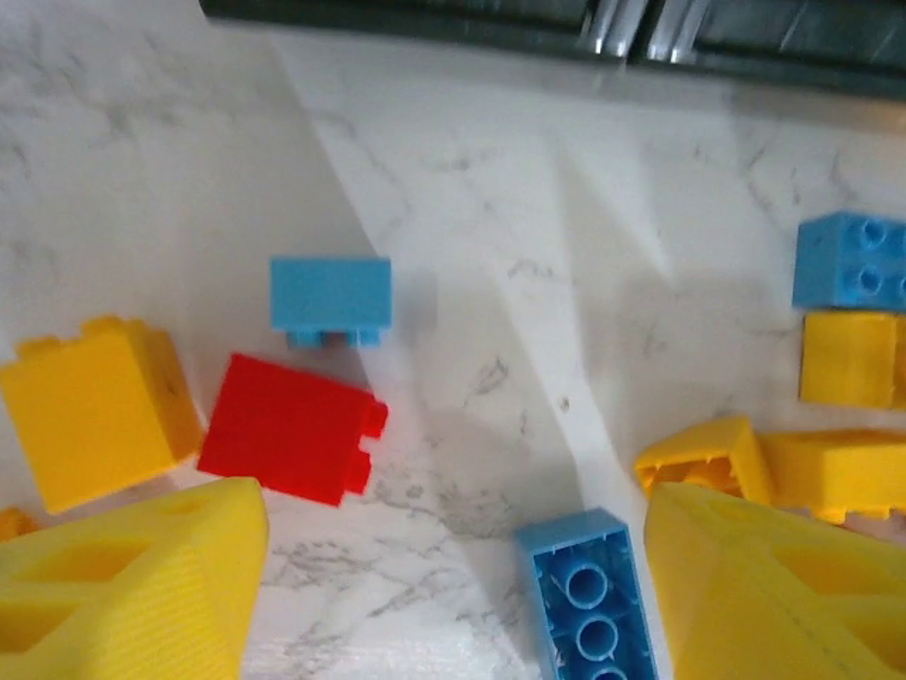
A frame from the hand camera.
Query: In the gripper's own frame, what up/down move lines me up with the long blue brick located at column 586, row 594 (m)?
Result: 0.076 down
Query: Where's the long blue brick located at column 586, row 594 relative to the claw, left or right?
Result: right
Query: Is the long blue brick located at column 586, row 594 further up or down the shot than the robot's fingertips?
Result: down
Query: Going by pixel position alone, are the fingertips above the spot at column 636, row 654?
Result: yes
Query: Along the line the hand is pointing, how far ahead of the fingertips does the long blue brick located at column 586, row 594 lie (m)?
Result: 0.038
